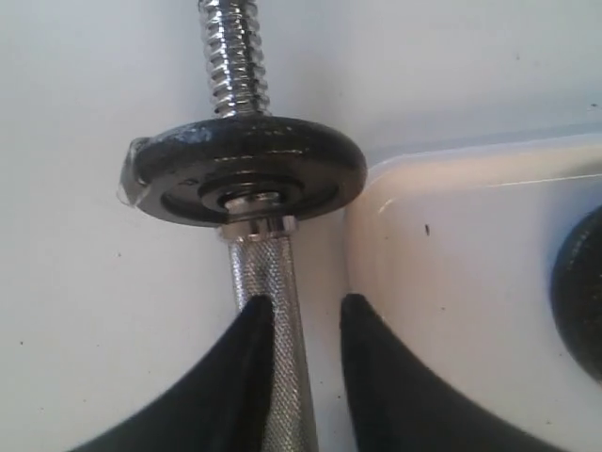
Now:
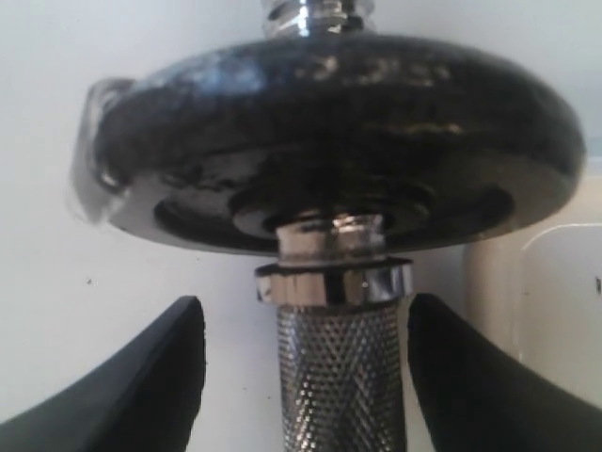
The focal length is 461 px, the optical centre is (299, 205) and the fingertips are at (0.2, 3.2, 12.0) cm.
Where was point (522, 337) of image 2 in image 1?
[384, 262]
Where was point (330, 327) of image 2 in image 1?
[253, 248]
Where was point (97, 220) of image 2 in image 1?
[134, 203]
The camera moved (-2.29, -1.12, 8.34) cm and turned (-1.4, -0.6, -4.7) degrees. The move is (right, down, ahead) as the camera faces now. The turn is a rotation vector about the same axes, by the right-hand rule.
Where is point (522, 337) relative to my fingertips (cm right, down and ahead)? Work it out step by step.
Same point in image 1: (384, 262)
Lens distortion: small
Corrected for the turn = (384, 262) rotated by (1.4, 0.6, 4.7) degrees = (384, 258)
Parallax in x = 384 - 522 = -138 px
Pixels from centre = 384 - 299 = 85 px
Depth = (focal length * move right - pixels from centre * move ahead) / parallax = (461 * (-2.29) - 85 * 8.34) / (-138) = (-1055.69 - 708.9) / (-138) = -1764.59 / (-138) = 12.8 cm
Right of the camera = (x - centre x) * depth / focal length = (522 - 299) * 12.8 / 461 = 6.2 cm
Down from the camera = (y - centre y) * depth / focal length = (337 - 205) * 12.8 / 461 = 3.7 cm
From the fingertips = (right, down, depth) - fingertips = (6.2, 3.7, 12.8) - (0.2, 3.2, 12.0) = (6.0, 0.5, 0.8) cm
Between the fingers? no
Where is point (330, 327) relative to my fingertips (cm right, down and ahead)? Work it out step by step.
Same point in image 1: (253, 248)
Lens distortion: small
Corrected for the turn = (253, 248) rotated by (1.4, 0.6, 4.7) degrees = (255, 233)
Parallax in y = 233 - 327 = -94 px
Pixels from centre = 233 - 205 = 28 px
Depth = (focal length * move down - pixels from centre * move ahead) / parallax = (461 * (-1.12) - 28 * 8.34) / (-94) = (-516.32 - 233.52) / (-94) = -749.84 / (-94) = 8.0 cm
Right of the camera = (x - centre x) * depth / focal length = (330 - 299) * 8.0 / 461 = 0.5 cm
Down from the camera = (y - centre y) * depth / focal length = (327 - 205) * 8.0 / 461 = 2.1 cm
From the fingertips = (right, down, depth) - fingertips = (0.5, 2.1, 8.0) - (0.2, 3.2, 12.0) = (0.3, -1.1, -4.0) cm
Between the fingers? no
